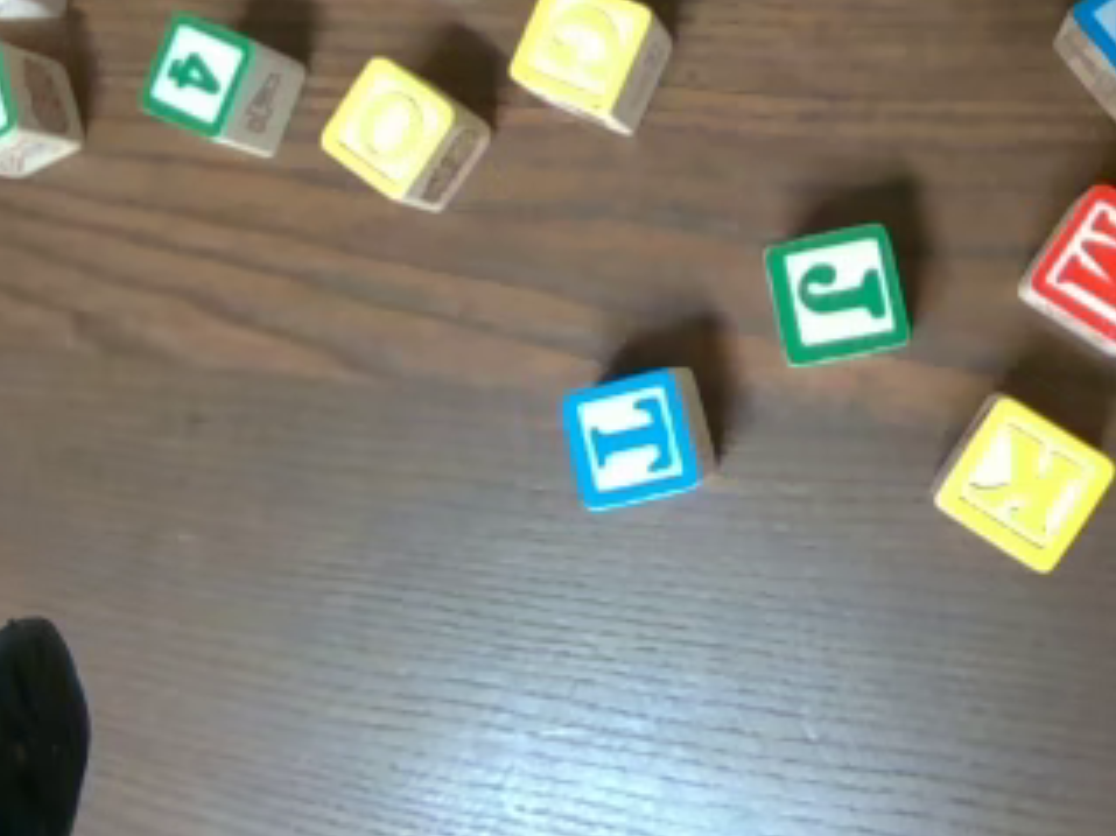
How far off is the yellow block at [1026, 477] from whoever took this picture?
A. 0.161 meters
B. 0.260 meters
B. 0.260 meters
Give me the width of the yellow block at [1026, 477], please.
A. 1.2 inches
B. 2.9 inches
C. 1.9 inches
A. 1.2 inches
